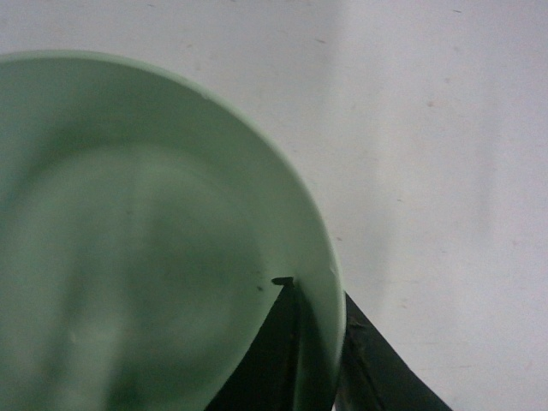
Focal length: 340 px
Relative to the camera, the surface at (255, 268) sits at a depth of 11.1 cm.
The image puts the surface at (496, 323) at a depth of 12.9 cm.
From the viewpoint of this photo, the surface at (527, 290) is 13.0 cm away.
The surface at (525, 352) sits 12.8 cm from the camera.
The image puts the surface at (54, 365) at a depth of 11.1 cm.
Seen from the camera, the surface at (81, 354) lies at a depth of 11.1 cm.
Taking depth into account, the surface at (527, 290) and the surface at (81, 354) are 16.0 cm apart.
